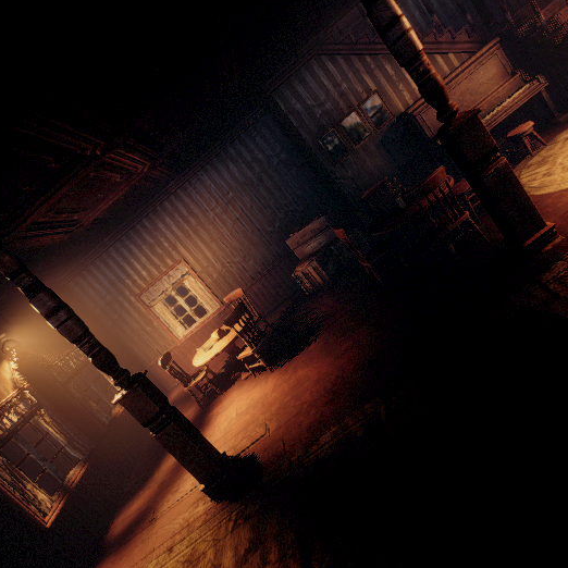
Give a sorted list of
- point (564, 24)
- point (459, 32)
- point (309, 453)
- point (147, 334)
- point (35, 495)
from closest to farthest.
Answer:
1. point (309, 453)
2. point (35, 495)
3. point (564, 24)
4. point (459, 32)
5. point (147, 334)

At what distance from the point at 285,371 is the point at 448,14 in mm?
8642

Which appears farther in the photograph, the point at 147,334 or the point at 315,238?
the point at 147,334

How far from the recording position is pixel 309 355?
18.0ft

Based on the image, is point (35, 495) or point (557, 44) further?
point (557, 44)

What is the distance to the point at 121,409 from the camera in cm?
702

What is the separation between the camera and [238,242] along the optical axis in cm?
853

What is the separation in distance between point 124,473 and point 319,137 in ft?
23.9

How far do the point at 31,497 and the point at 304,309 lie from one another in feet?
17.2

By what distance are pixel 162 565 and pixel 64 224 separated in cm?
472

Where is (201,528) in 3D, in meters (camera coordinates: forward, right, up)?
(3.78, -0.89, -2.63)

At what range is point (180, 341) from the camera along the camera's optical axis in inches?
348

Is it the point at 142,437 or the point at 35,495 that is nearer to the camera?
the point at 35,495

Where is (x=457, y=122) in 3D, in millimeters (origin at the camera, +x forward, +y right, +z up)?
(3502, 1703, 1602)

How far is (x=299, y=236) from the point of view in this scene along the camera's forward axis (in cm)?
772

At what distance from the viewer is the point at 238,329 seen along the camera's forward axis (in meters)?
6.18

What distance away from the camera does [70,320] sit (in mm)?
3601

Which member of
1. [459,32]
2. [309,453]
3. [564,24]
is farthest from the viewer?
[459,32]

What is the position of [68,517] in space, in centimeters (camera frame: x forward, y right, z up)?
(481, -304, -327)

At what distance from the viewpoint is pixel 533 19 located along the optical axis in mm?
6387

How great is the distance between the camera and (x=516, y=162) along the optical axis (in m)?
6.25

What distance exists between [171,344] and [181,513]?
5.07m

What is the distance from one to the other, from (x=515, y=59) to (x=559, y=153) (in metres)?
2.92
